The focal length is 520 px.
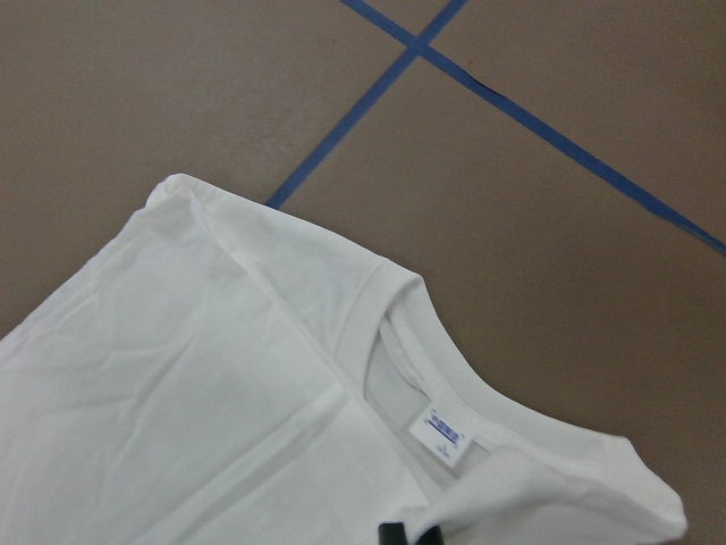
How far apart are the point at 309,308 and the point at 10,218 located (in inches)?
9.03

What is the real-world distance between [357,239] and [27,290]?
0.228 meters

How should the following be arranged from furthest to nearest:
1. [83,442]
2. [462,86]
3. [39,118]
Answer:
[39,118], [462,86], [83,442]

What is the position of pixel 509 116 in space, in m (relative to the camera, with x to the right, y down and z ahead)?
(0.096, -0.102, 0.348)

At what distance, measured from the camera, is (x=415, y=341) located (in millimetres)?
312

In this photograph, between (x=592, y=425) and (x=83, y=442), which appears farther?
(x=83, y=442)

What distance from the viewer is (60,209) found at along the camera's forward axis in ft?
1.208

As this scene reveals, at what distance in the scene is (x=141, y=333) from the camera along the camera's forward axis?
33.5cm

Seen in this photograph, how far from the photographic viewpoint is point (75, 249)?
1.179 ft

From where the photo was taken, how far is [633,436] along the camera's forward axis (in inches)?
11.40

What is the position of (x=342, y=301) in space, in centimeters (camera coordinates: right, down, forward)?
(-1.4, 1.9, 32.6)

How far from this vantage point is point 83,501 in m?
0.313

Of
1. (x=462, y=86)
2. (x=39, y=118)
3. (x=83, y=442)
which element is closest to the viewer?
(x=83, y=442)

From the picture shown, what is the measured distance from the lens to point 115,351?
13.18 inches

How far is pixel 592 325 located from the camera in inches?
12.11

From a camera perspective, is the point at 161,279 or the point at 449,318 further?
the point at 161,279

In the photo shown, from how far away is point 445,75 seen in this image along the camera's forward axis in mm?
361

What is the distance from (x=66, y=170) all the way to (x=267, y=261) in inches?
6.69

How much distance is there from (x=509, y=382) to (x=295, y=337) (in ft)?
0.428

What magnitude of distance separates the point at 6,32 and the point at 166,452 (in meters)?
0.359

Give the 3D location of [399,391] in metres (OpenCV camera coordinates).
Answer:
(0.021, 0.071, 0.308)

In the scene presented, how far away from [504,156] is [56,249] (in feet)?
1.016

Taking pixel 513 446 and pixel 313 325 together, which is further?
pixel 313 325
